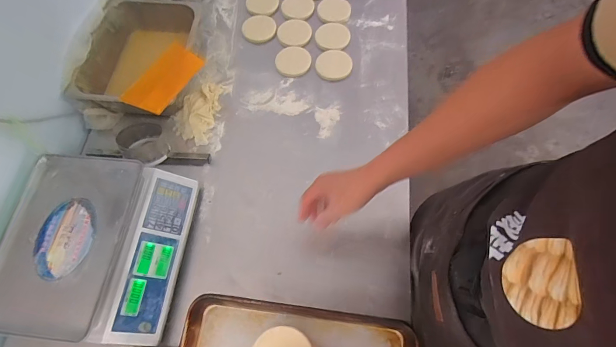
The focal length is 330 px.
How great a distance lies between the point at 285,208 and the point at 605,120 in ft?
2.20

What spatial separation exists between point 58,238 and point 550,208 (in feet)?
2.57

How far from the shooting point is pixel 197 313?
60.2cm

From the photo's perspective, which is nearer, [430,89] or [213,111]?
[213,111]

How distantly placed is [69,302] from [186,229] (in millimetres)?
232

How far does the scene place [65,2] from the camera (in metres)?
1.30

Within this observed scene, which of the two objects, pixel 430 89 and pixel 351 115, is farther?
pixel 430 89

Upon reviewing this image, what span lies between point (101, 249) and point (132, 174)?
6.13 inches

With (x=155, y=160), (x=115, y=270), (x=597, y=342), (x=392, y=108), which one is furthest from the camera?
(x=392, y=108)

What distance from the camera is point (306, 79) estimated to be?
898 millimetres

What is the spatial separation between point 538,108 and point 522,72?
5.3 centimetres

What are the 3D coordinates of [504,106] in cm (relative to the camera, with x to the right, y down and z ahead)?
(23.0, -7.8, 39.1)

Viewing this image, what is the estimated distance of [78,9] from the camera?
1336mm

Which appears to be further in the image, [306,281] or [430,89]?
[430,89]

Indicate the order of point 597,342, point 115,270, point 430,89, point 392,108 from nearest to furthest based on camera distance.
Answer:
point 597,342 → point 115,270 → point 392,108 → point 430,89

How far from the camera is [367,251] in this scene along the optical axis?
0.71 meters

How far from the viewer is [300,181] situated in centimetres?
77.8

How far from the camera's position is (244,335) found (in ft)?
2.02

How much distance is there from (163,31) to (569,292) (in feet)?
3.44

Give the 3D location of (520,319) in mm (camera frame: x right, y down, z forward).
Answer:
(195, 133, 306)

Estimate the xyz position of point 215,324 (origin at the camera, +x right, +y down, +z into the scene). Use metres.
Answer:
(-0.171, 0.279, 0.616)

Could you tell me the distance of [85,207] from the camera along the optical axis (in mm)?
670

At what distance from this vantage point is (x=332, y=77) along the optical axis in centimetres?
90.5
